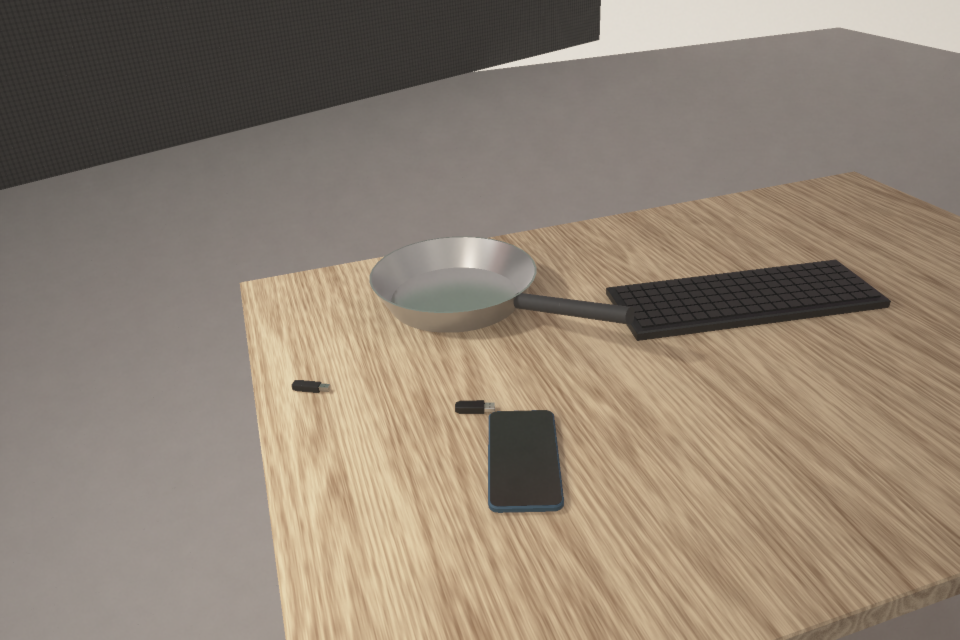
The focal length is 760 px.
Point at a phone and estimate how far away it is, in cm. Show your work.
Position in the image: (523, 462)
Endpoints: (488, 461), (559, 461)
Size in the image = 559 - 488 = 71 px
Actual size ~ 7.4 cm
Depth = focal length * actual size / size in the image = 760 * 7.4 / 71 = 79.2 cm
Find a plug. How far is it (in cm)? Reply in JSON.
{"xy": [473, 407], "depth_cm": 86.5}
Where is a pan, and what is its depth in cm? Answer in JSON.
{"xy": [470, 286], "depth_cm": 113.1}
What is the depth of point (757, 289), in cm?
106.0
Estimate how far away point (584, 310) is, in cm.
94.7
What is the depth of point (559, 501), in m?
0.73
